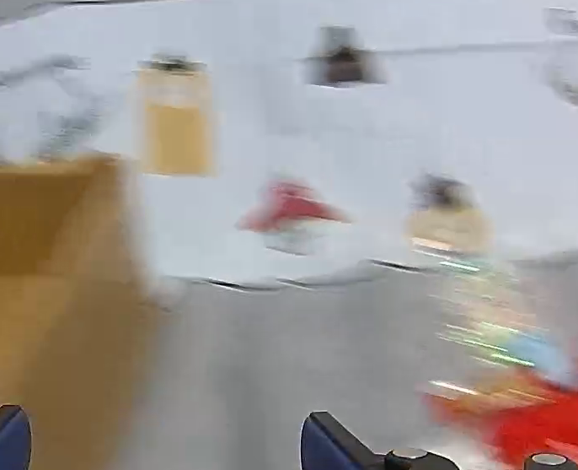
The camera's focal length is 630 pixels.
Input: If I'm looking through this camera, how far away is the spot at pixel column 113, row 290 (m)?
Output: 0.401 m.
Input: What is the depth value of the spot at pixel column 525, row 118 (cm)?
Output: 57.5 cm.
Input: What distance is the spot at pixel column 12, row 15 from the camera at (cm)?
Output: 60.6 cm.
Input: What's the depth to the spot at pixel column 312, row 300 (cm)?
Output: 48.7 cm.
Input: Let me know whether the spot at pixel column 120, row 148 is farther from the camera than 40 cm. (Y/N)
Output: Y.
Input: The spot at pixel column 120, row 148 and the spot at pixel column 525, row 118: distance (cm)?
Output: 38.5 cm.
